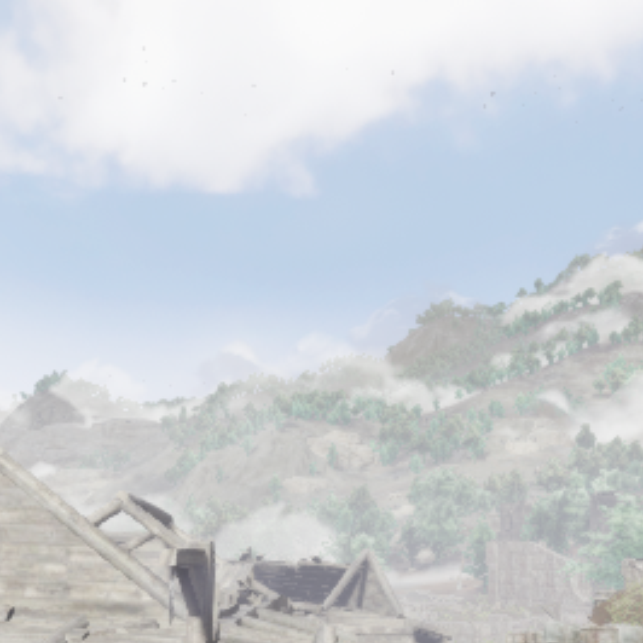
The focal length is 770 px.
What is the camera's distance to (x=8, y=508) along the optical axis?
1415 cm

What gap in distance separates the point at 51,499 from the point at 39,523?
0.53 meters

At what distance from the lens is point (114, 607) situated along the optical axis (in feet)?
44.3

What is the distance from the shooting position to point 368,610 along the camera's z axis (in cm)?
3894

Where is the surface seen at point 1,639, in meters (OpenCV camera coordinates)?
(-5.54, 5.53, 12.01)

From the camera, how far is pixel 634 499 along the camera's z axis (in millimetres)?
53780

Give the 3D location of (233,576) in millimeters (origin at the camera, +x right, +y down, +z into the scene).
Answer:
(-2530, 7330, 20770)

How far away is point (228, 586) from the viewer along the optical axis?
66.0ft

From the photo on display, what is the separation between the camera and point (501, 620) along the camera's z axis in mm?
58578

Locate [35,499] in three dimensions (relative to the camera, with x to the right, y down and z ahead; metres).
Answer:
(-5.63, 3.54, 14.17)

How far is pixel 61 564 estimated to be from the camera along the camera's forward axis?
45.2 feet

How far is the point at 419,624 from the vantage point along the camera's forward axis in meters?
35.5

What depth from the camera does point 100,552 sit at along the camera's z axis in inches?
543
